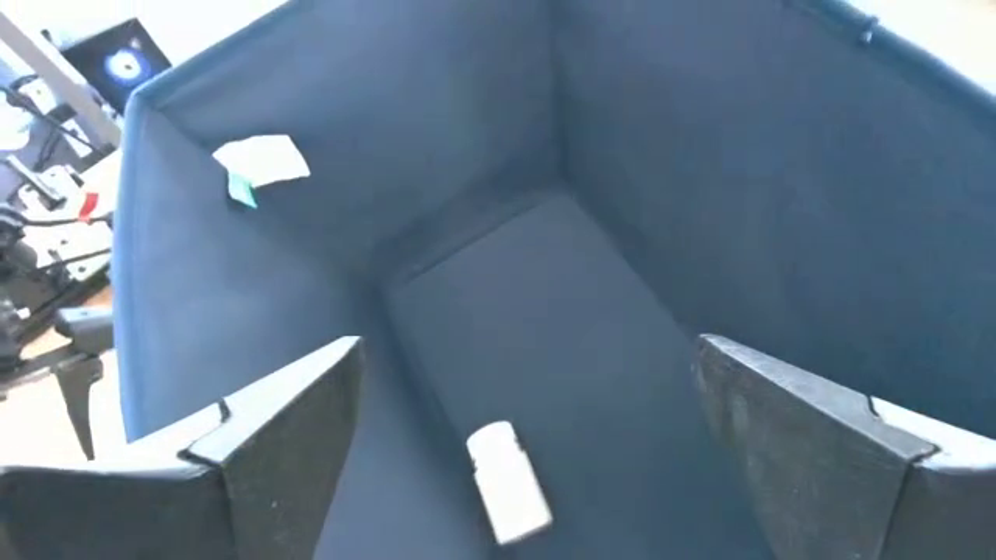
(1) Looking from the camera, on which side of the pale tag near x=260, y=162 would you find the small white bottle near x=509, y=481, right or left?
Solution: right
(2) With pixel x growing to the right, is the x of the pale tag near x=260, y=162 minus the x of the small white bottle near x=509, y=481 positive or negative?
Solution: negative
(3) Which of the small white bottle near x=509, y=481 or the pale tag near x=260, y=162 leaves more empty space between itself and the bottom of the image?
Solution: the pale tag
